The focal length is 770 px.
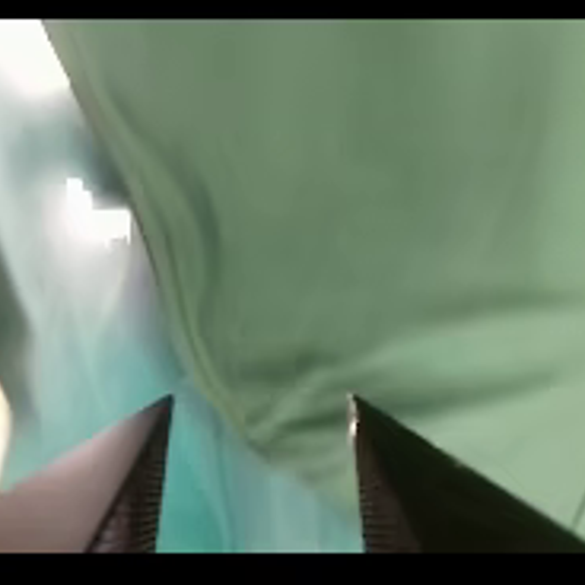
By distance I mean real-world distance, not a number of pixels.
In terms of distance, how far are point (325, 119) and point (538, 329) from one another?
9.7 centimetres

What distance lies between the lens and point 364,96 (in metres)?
0.195

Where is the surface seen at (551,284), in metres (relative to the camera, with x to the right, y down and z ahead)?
(0.077, -0.002, 0.230)

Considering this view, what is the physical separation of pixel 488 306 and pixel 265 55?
10.0cm

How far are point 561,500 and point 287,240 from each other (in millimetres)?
147

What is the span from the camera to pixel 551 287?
231 millimetres

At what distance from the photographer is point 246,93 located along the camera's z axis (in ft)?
0.626

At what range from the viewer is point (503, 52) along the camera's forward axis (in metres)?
0.193

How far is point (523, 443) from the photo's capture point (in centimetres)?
26.0

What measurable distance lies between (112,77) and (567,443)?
0.621 ft

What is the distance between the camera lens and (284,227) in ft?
0.688

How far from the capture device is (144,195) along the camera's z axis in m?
0.200

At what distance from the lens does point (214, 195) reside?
20.3cm

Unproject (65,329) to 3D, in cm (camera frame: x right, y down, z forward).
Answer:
(-6.5, 1.0, 21.7)

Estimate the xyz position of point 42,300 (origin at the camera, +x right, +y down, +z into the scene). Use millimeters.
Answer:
(-70, 2, 212)

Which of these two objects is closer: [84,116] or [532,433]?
[84,116]

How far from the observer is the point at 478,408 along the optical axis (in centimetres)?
25.0

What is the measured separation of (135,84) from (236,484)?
13.5cm
